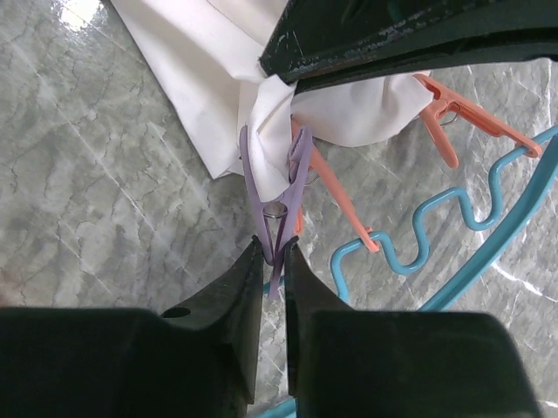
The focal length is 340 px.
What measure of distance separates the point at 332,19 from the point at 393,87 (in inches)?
4.15

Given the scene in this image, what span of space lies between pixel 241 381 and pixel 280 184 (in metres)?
0.067

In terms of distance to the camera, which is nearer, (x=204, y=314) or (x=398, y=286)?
(x=204, y=314)

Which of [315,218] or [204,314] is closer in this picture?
[204,314]

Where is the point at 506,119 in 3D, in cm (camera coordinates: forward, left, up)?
(24.2, -15.8, 6.2)

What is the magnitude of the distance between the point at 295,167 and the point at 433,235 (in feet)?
0.508

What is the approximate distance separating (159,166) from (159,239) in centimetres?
3.7

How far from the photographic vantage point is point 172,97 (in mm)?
157

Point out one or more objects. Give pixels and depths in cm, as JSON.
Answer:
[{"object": "purple clip", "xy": [254, 189], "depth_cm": 12.7}]

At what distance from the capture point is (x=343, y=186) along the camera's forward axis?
0.206 meters

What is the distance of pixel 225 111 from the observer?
161 millimetres

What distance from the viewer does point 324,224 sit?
0.206 m

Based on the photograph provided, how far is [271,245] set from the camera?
13.7 cm

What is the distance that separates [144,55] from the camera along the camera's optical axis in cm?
15.1

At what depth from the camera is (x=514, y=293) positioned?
289mm

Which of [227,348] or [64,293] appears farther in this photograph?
[64,293]

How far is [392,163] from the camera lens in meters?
0.215

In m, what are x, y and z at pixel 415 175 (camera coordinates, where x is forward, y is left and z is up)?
(0.223, -0.085, 0.021)
